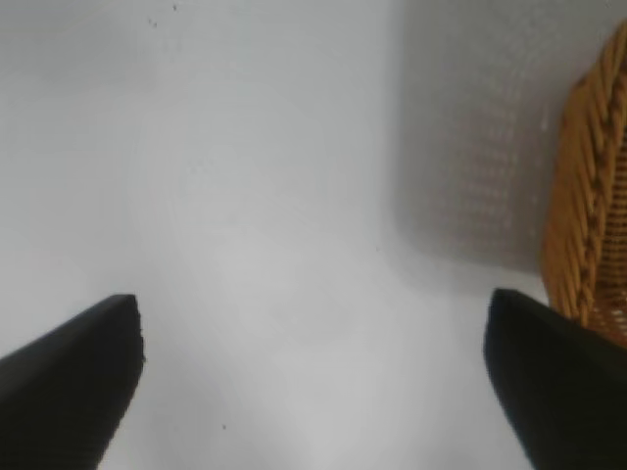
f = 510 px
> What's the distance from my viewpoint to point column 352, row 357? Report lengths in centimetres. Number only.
33.5
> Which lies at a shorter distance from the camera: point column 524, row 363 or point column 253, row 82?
point column 524, row 363
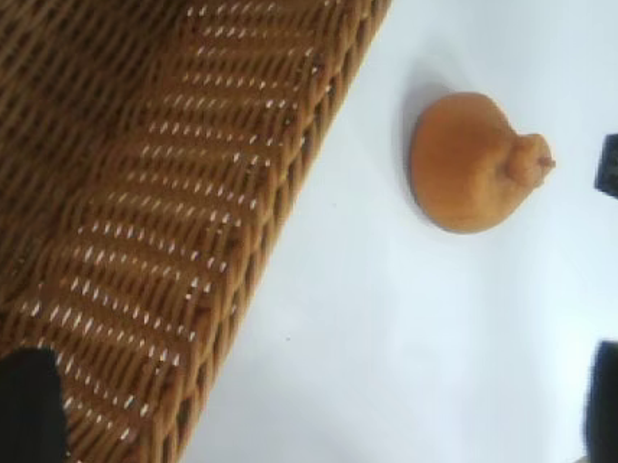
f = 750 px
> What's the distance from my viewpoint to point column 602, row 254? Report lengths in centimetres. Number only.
61.3
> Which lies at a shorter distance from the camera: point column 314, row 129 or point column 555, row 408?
point column 314, row 129
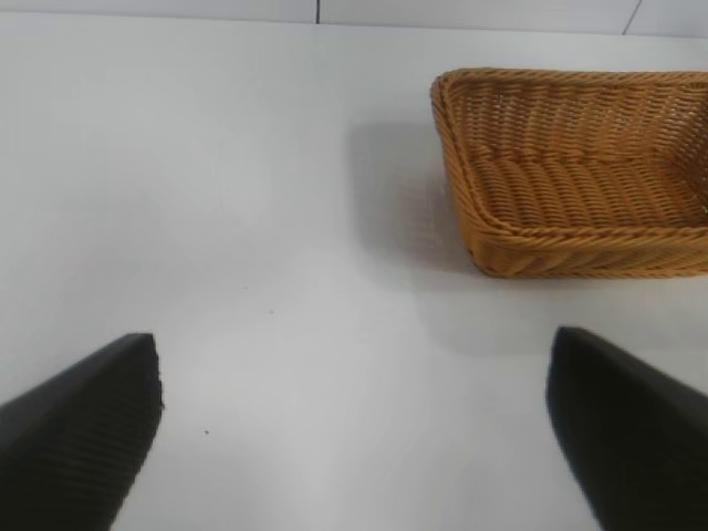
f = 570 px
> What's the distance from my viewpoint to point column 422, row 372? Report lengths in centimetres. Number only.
41.1
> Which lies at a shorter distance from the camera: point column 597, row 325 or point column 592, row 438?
point column 592, row 438
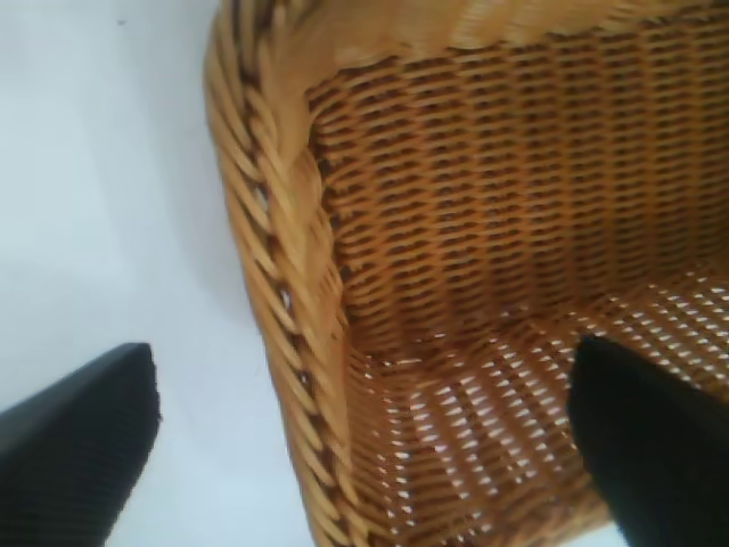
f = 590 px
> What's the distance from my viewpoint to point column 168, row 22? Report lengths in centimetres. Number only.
20.8
